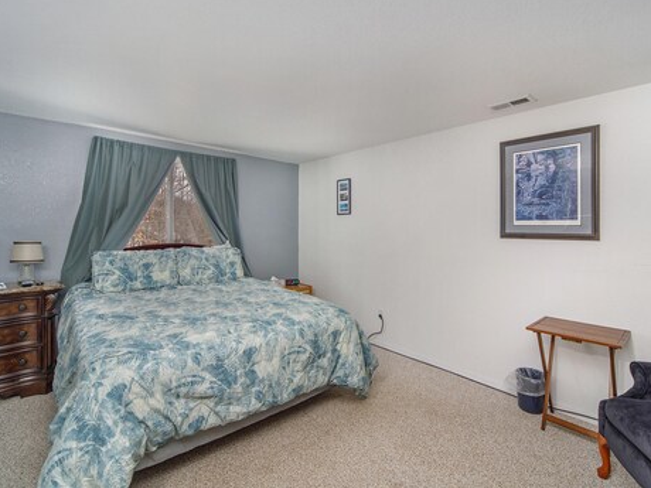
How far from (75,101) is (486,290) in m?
3.77

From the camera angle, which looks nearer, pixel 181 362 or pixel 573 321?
pixel 181 362

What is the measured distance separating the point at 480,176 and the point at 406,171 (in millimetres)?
855

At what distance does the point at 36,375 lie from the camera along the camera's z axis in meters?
3.03

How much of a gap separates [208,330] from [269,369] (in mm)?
463

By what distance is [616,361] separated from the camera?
2.15 meters

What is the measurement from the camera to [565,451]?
6.56 ft

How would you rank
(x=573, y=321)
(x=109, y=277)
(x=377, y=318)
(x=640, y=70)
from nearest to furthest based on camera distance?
(x=640, y=70) → (x=573, y=321) → (x=109, y=277) → (x=377, y=318)

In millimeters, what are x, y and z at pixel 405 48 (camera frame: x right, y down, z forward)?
(453, -1086, 1758)

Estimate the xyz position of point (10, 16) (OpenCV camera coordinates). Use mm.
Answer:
(-1486, -1098, 1705)

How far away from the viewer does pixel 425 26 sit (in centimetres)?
154

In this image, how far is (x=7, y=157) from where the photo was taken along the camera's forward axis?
323 cm

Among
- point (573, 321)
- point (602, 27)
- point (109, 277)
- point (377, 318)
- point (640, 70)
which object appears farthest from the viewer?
point (377, 318)

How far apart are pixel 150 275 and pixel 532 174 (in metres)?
3.63

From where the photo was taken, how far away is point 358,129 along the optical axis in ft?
10.7

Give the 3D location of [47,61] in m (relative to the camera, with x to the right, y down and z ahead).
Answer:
(-1.67, -1.12, 2.17)

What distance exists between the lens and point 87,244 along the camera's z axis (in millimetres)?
3591

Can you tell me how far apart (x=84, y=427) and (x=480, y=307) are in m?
2.82

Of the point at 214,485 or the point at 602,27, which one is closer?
the point at 602,27

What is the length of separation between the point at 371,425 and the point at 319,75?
2.41 meters

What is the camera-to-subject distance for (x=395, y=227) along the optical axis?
3720mm

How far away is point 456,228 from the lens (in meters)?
3.12

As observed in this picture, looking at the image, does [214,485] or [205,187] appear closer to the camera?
[214,485]
